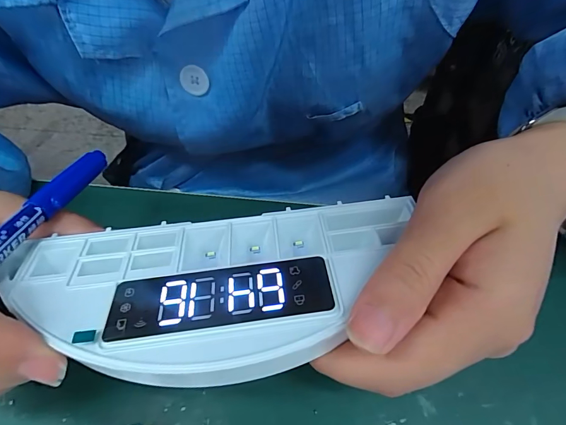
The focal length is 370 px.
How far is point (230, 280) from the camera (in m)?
0.13
